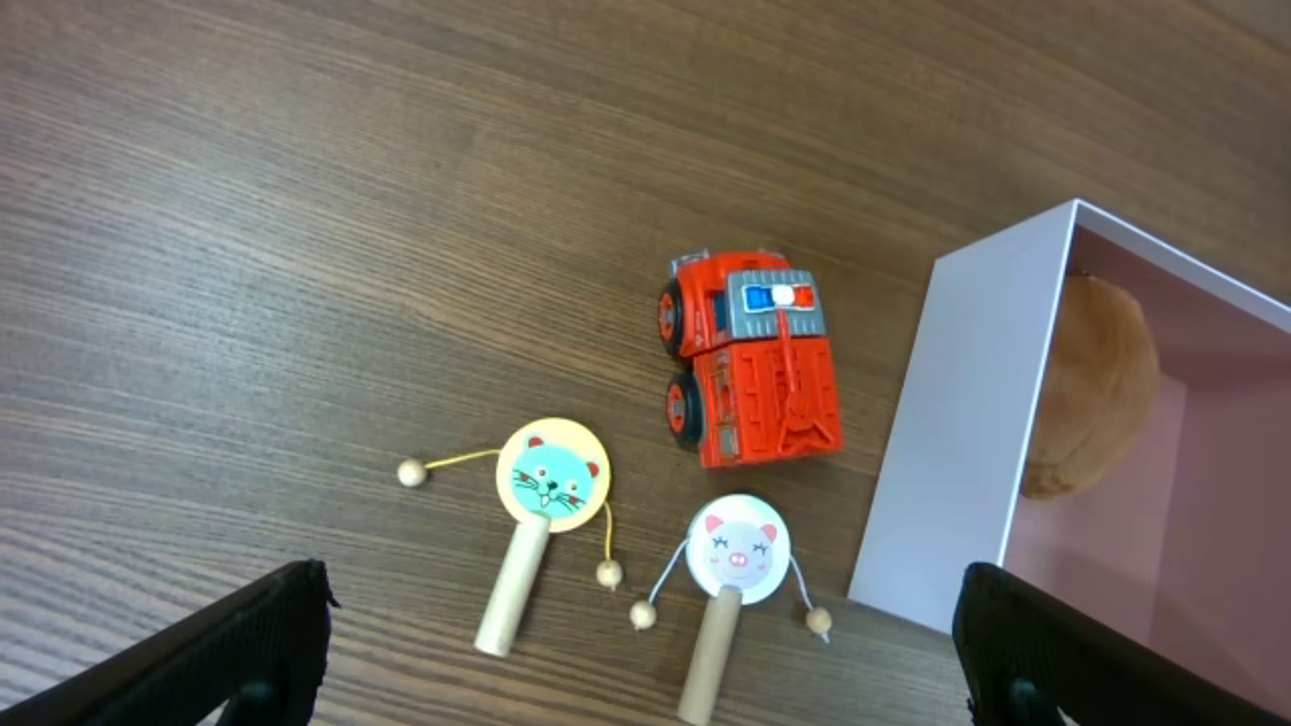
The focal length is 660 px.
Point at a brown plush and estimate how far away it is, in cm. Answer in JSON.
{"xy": [1100, 374], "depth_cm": 27.4}
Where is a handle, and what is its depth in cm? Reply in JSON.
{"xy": [517, 573], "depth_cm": 27.4}
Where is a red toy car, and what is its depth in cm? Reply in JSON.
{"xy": [741, 319], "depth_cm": 25.8}
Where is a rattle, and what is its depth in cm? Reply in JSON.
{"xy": [553, 462], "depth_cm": 29.0}
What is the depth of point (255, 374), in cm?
27.6
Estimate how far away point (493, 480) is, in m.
0.292
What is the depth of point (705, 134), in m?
0.345
